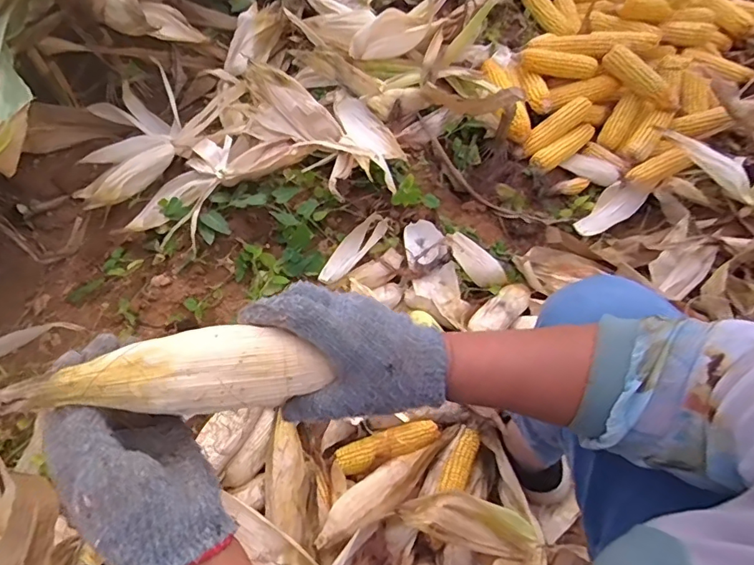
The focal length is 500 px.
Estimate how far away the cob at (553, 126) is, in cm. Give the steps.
Endpoints: (522, 147), (591, 101)
Physical size ≈ 19.2 cm
Apparent size = sqrt((591 - 522)^2 + (147 - 101)^2) = 83 px
Distance = focal length * physical size / apparent size = 500 * 19.2 / 83 = 115.7 cm
